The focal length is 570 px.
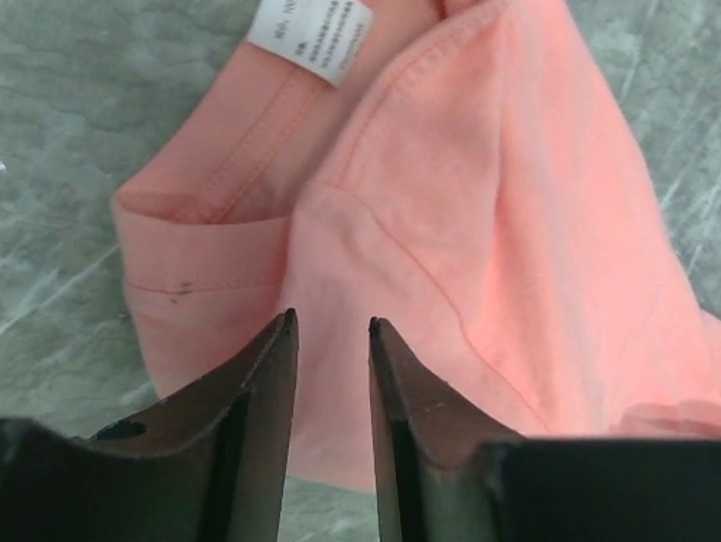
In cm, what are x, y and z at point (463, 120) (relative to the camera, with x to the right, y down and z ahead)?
(3.2, -4.7, 17.7)

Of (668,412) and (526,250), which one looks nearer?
(526,250)

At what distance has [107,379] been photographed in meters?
0.180

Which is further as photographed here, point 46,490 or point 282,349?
point 282,349

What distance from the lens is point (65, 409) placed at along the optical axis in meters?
0.177

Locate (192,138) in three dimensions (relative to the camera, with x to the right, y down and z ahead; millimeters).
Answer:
(-49, -39, 165)

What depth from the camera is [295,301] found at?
17.3 centimetres

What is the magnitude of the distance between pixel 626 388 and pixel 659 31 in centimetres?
16.7

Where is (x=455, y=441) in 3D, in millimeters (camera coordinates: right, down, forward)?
(12, 22, 72)

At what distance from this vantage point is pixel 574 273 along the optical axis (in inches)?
8.82

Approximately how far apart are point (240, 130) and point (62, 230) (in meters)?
0.058

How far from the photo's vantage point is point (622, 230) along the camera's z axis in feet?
0.794

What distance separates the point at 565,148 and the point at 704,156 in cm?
12.6

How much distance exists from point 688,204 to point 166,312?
26.5cm

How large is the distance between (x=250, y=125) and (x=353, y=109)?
0.032 metres

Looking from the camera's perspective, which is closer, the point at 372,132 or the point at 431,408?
the point at 431,408

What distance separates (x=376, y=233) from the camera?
0.177 meters

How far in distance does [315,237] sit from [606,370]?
0.162 metres

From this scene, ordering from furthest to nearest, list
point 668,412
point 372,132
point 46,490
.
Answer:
point 668,412 → point 372,132 → point 46,490

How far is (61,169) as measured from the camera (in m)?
0.153

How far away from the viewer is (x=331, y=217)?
0.560 feet

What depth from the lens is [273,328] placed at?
130mm

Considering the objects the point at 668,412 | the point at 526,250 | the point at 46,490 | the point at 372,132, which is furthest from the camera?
the point at 668,412
